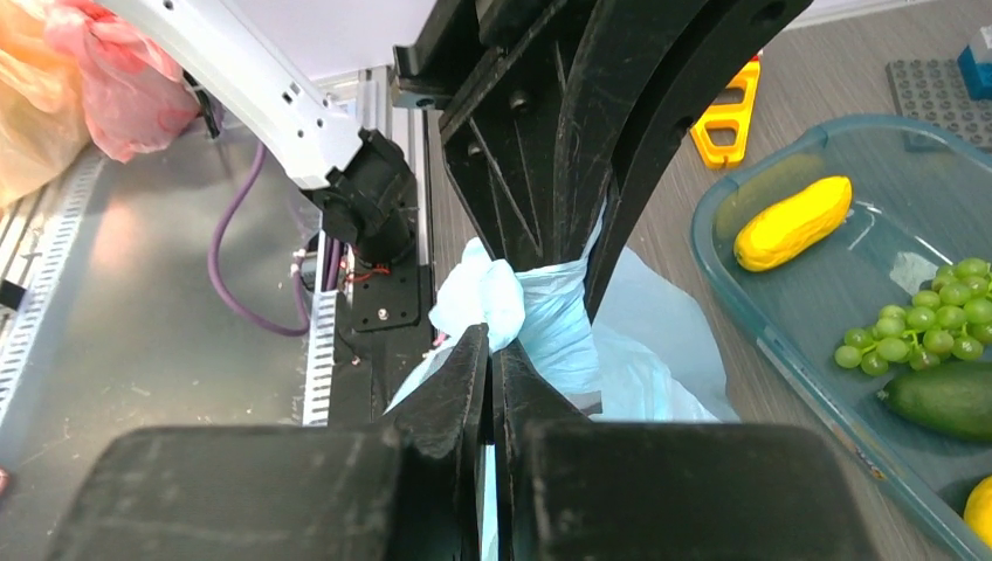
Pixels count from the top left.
Input: From the camera's view, to reach the plastic bag seen at 139,104, which way must the yellow fruit seen at 800,219 travel horizontally?
A. right B. left
Output: B
Input: Does the yellow fruit seen at 800,219 span more than 3.2 cm in width?
A. Yes B. No
Output: A
Input: In the camera image, is the yellow fruit seen at 800,219 up or down from the plastic bag seen at 139,104?
A. up B. down
Output: B
